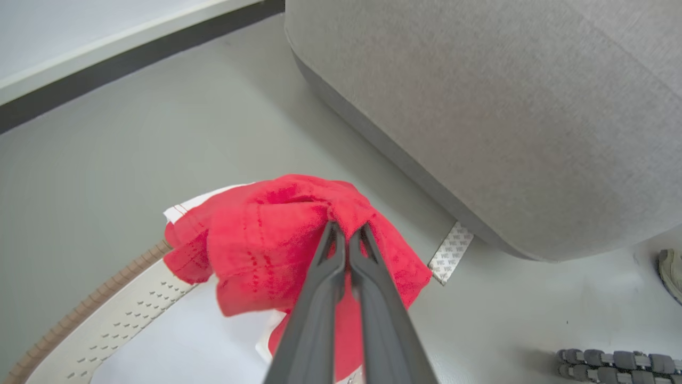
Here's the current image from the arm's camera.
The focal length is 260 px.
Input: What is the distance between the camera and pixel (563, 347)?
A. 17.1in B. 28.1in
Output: A
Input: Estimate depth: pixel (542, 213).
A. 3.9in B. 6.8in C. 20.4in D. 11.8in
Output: D
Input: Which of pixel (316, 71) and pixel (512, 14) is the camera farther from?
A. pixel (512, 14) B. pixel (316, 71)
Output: B
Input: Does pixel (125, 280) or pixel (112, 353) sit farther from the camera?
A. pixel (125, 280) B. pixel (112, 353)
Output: B
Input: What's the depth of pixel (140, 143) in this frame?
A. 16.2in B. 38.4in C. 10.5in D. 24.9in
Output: A
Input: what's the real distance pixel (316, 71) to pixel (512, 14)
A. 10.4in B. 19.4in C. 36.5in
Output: A
